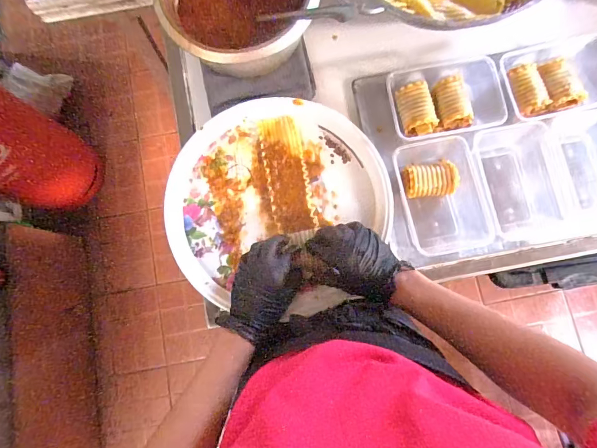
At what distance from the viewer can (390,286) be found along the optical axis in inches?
19.37

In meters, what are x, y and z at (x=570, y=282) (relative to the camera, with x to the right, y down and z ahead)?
(0.662, 0.143, 0.911)

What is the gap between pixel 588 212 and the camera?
0.599 meters

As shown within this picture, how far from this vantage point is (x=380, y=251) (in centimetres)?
51.7

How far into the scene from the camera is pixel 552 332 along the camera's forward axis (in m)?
1.400

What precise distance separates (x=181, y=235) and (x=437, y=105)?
469 millimetres

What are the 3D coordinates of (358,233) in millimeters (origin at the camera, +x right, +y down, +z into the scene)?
(84, 13, 517)

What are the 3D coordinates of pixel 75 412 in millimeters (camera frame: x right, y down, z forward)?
(-731, 617, 1175)

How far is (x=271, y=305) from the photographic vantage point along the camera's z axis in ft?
1.627

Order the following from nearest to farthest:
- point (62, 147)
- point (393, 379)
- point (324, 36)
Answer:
point (393, 379), point (324, 36), point (62, 147)

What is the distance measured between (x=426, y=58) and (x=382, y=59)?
7.9cm

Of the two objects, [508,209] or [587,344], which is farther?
[587,344]

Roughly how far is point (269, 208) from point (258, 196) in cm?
2.7

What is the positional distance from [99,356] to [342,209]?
3.947 ft

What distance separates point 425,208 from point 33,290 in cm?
121.3

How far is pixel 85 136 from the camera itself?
1.432 m

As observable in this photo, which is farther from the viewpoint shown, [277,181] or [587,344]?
[587,344]

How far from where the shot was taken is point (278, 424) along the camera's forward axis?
0.290m

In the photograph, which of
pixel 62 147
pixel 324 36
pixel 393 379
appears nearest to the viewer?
pixel 393 379

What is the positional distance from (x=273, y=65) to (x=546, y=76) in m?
0.450

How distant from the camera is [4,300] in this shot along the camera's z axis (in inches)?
40.24

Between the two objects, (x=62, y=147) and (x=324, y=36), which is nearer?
(x=324, y=36)

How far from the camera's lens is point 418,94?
1.969 ft
